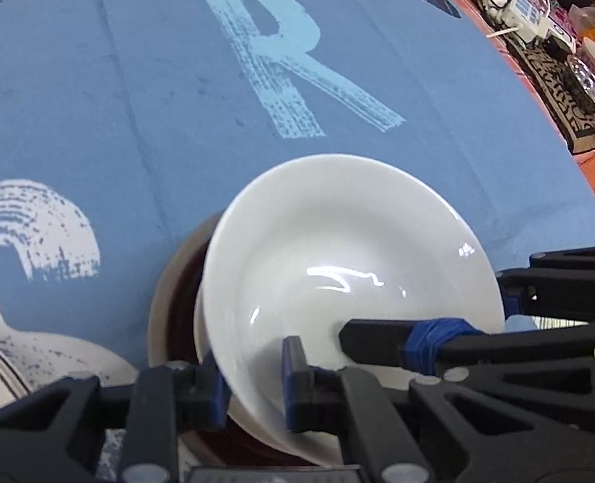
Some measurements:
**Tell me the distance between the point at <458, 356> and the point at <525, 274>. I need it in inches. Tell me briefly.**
Around 2.5 inches, point to point.

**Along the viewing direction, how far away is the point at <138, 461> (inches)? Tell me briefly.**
Looks like 2.4 inches.

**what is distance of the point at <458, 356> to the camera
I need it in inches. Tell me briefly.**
Maybe 4.9 inches.

